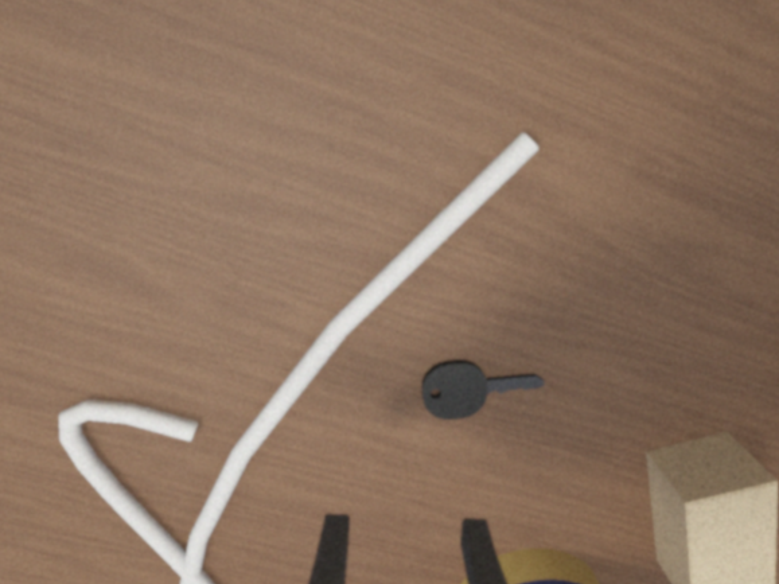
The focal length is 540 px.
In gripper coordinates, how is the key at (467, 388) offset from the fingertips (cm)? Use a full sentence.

The gripper-frame move from the fingertips to the key at (467, 388) is 2.4 centimetres right, 1.8 centimetres up and 5.0 centimetres forward.

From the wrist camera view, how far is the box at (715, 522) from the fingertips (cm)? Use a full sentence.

Measured from the fingertips, the box at (715, 522) is 11.8 centimetres away.

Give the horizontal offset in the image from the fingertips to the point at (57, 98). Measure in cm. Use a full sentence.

To be in line with the point at (57, 98), the fingertips should slide 9.7 centimetres left.

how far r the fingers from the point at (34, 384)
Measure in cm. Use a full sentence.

The gap between the jaw tips and the point at (34, 384) is about 13.5 centimetres.

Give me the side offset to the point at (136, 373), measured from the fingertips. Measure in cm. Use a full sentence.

The left-right offset of the point at (136, 373) with respect to the end effector is 9.1 centimetres left.

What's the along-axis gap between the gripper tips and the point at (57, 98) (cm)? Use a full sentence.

The remaining forward travel before the fingers are even with the point at (57, 98) is 3.5 centimetres.

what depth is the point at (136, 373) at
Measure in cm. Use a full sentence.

The point at (136, 373) appears at a camera distance of 18.4 centimetres.

